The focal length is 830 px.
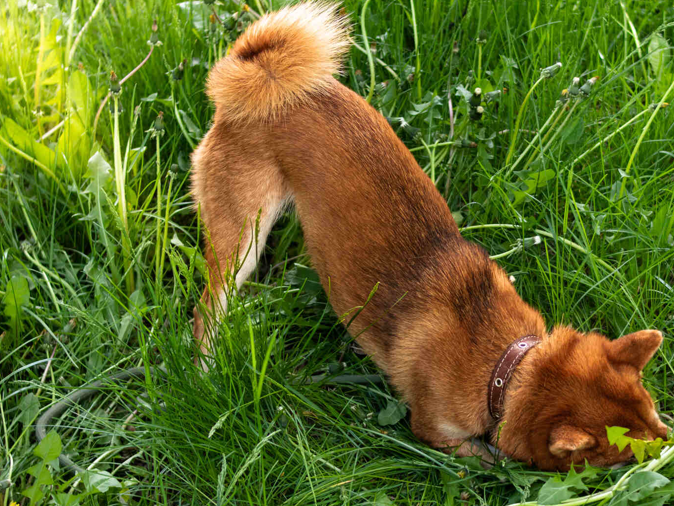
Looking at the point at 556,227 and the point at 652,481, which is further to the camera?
the point at 556,227

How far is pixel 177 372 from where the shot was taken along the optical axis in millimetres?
2777

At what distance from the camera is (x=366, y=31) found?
397cm

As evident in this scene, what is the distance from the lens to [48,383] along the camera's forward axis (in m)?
3.12

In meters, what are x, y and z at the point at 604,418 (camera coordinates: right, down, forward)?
(0.84, 0.52, 2.57)

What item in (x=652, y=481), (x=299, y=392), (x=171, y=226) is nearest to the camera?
(x=652, y=481)

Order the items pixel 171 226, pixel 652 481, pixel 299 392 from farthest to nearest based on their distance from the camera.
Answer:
pixel 171 226, pixel 299 392, pixel 652 481

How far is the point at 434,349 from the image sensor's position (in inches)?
117

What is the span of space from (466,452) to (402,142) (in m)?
1.22

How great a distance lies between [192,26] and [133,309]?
1.69m

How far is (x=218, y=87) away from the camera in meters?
3.32

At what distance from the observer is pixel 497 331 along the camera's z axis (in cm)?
291

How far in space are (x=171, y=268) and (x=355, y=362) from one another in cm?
84

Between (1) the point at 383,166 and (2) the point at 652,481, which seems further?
(1) the point at 383,166

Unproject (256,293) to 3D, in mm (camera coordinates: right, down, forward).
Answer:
(-331, 166, 3456)

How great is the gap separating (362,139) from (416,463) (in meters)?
1.19

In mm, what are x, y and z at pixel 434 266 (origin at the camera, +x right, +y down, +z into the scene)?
(359, 48, 3045)

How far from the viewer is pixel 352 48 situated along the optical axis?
13.0ft

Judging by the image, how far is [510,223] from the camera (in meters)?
3.42

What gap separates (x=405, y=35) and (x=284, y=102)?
1.09m

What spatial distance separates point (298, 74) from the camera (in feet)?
10.5

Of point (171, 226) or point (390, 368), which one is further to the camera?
point (171, 226)

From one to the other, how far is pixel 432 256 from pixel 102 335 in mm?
1294
